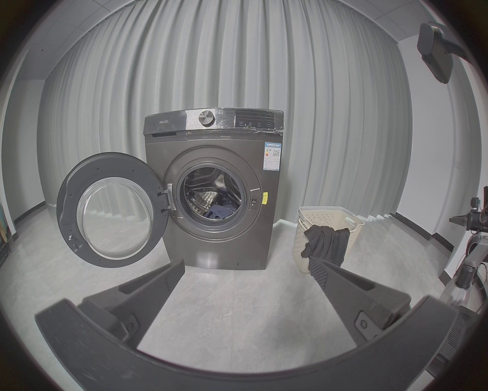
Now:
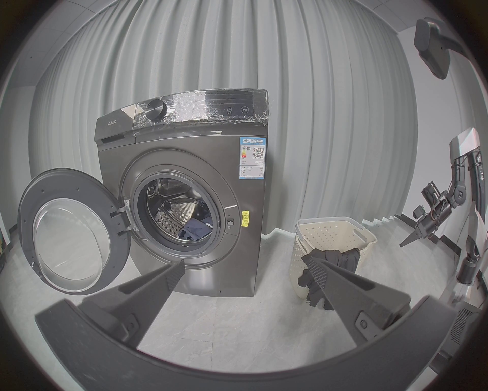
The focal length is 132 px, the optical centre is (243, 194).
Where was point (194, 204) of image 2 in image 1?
[215, 192]
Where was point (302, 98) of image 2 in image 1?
[305, 107]
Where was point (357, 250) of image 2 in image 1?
[347, 229]
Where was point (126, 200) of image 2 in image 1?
[170, 184]
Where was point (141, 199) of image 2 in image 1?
[182, 184]
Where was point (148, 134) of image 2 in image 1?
[198, 134]
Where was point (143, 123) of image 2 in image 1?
[196, 126]
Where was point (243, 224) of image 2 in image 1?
[263, 202]
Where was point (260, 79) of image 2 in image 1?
[271, 90]
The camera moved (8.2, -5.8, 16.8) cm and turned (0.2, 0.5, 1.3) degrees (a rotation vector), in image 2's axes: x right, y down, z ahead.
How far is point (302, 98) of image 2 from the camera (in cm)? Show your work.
Match in image 1: (305, 107)
Lens distortion: too large to triangulate
Depth ≈ 73.5 cm
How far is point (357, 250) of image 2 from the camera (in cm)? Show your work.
Match in image 1: (347, 229)
Lens distortion: too large to triangulate
Depth ≈ 42.0 cm
